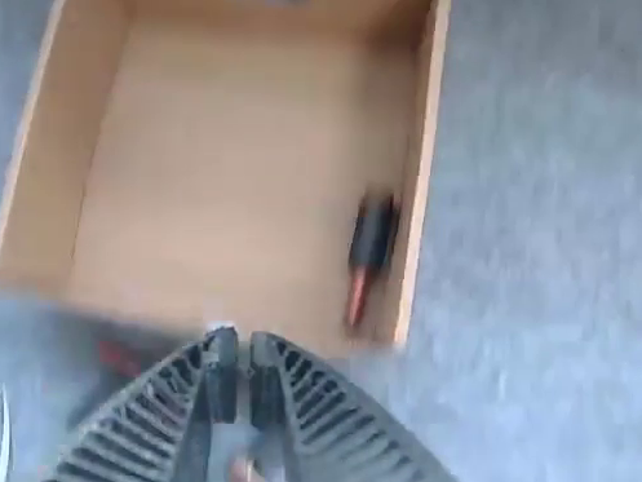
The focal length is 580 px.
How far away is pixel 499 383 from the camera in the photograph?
0.975 ft

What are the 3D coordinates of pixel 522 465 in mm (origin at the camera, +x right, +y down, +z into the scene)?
(99, 110, 289)

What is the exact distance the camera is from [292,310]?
317mm

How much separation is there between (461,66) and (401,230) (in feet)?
0.361

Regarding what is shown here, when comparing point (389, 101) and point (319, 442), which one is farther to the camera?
point (389, 101)

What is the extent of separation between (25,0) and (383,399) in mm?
337

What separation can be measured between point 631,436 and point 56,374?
30.0cm

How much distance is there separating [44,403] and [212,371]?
252 millimetres

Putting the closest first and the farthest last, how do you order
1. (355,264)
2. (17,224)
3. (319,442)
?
(319,442)
(17,224)
(355,264)

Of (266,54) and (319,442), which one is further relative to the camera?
(266,54)

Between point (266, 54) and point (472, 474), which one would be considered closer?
point (472, 474)

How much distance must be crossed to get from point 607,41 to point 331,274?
200 millimetres

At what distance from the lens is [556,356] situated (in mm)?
297

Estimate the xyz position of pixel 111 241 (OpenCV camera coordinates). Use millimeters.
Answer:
(-120, 0, 333)

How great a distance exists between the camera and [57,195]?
30.1 cm

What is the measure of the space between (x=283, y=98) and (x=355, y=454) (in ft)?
0.900

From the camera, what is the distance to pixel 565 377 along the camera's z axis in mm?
295

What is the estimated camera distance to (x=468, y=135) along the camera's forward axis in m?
0.321

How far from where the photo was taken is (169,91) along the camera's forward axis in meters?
0.349

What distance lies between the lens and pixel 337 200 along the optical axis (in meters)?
0.325

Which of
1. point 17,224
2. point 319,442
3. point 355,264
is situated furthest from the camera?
point 355,264

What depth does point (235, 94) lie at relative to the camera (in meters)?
0.343

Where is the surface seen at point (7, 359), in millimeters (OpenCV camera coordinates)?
(-176, 67, 326)
